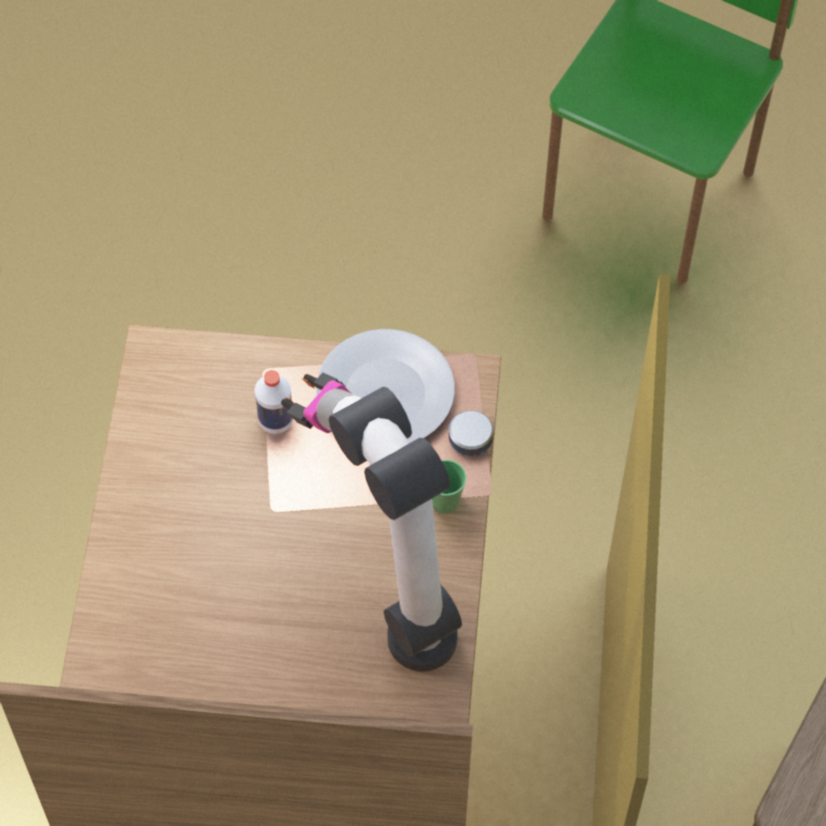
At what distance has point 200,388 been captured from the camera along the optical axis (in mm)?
4262

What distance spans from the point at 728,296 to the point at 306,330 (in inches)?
41.22

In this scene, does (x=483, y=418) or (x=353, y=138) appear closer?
(x=483, y=418)

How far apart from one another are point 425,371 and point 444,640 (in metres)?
0.585

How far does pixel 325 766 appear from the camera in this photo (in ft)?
11.899

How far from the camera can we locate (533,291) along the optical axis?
545.4cm

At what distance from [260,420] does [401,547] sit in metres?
0.626

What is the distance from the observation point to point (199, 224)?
5.553m

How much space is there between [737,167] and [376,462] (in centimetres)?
239.5

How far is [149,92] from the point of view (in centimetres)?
576.7

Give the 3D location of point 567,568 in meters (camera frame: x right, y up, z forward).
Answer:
(0.356, -0.358, 5.066)

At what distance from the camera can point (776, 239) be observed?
553.7cm

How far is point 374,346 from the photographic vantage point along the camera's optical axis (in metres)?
4.297

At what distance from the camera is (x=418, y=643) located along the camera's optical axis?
386.7cm

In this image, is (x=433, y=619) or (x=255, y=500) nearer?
(x=433, y=619)

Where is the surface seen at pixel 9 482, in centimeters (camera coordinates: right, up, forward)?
(-94.8, -16.4, 517.4)

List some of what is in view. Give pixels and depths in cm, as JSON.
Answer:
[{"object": "bottle", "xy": [271, 402], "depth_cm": 411.8}]
